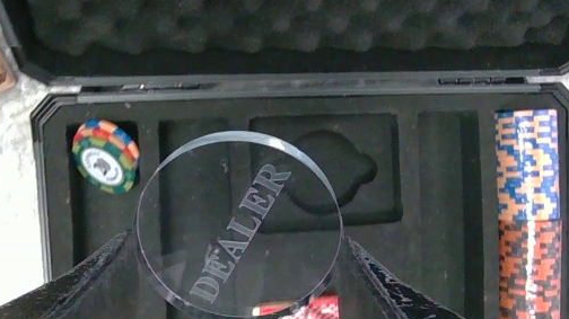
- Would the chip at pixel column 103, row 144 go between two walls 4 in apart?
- Yep
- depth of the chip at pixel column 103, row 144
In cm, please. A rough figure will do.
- 27 cm
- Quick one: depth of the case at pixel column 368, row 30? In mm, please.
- 283 mm
